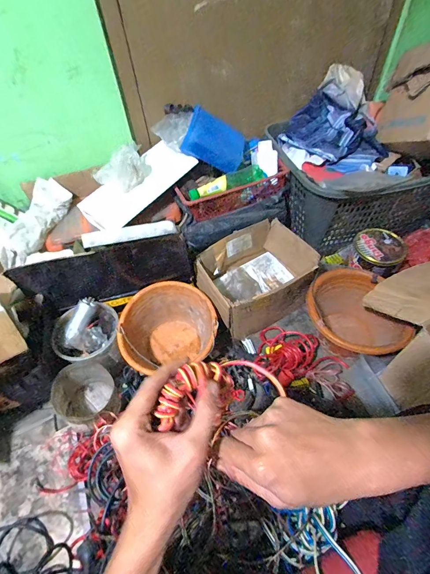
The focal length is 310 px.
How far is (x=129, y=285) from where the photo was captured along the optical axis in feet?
2.825

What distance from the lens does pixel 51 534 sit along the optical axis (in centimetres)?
67.6

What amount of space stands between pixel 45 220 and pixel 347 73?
1.018 m

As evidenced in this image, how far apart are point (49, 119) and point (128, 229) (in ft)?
1.430

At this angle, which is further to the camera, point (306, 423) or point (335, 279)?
point (335, 279)

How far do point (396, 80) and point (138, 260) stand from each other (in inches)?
37.96

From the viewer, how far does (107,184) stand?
0.871 meters

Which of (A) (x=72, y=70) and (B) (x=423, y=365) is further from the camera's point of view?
(A) (x=72, y=70)

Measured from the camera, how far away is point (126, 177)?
0.805 meters

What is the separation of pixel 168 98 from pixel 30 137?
0.401m

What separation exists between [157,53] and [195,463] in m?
0.971

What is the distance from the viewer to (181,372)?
0.283m

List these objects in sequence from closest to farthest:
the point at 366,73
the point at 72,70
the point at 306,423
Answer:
the point at 306,423, the point at 72,70, the point at 366,73

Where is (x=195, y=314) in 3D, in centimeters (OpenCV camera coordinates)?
(-5.6, 8.1, 90.5)

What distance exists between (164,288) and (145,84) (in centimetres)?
56.8

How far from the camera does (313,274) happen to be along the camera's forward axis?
846 mm

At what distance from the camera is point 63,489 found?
0.721 meters

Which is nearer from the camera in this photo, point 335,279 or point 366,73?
point 335,279

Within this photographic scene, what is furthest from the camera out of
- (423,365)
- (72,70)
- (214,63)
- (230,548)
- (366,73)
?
(366,73)

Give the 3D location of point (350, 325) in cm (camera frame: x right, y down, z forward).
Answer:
(40.5, 11.5, 93.1)

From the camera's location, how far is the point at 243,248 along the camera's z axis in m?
0.967

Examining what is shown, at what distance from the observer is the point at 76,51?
0.753 m

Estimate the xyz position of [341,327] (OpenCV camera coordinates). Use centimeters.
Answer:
(38.5, 12.2, 94.6)
